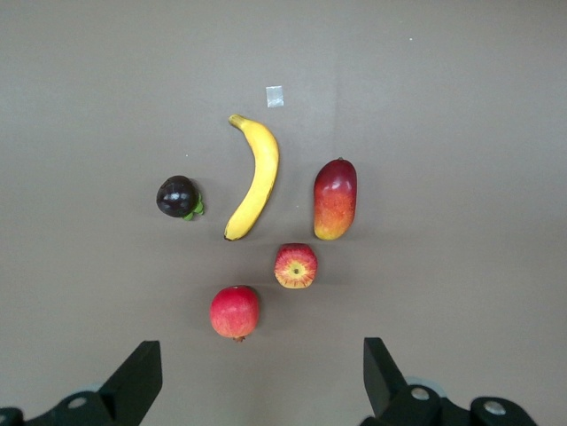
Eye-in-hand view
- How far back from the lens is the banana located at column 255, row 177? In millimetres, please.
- 505mm
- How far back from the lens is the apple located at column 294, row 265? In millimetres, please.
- 498mm
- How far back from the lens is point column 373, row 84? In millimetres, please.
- 508mm
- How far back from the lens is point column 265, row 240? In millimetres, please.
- 556mm
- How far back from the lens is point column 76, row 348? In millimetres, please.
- 600mm
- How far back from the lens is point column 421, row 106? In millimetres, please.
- 511mm
